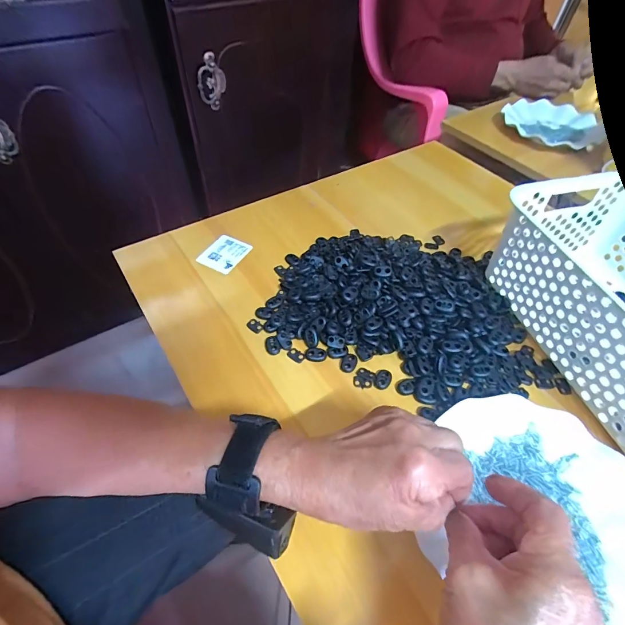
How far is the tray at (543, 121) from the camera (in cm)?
70.7
